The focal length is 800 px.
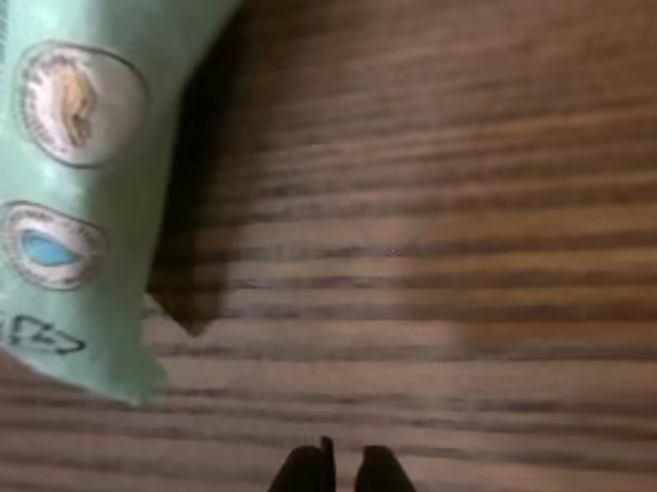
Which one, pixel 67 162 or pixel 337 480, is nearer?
pixel 67 162

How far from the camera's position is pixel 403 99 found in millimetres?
93

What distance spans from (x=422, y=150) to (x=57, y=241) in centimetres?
4.3

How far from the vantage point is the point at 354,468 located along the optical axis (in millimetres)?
128

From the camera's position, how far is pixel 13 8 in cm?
6.8

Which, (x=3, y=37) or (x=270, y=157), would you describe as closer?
(x=3, y=37)

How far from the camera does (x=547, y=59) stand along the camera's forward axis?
0.084 meters

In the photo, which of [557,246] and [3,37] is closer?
[3,37]

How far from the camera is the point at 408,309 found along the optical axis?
0.356 feet

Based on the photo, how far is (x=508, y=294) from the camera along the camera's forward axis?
3.98 inches

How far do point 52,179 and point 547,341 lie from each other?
0.063 meters

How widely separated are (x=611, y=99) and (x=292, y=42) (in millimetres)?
38

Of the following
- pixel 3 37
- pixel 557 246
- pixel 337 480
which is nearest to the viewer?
pixel 3 37

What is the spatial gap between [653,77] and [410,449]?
0.217 feet

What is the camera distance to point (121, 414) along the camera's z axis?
0.145 metres

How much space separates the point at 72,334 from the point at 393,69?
1.92 inches

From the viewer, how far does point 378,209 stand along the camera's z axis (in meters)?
0.102

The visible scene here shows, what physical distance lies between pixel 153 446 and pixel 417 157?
8.0 cm

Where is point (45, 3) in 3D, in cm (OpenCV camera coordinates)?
(-2.4, -2.1, 6.7)

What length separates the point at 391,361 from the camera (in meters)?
0.114

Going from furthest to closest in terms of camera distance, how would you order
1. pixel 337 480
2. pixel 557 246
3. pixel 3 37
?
pixel 337 480 > pixel 557 246 > pixel 3 37

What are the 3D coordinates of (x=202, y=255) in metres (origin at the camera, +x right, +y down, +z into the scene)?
(-0.019, 0.001, 0.118)

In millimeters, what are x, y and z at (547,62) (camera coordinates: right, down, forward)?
(24, -20, 85)
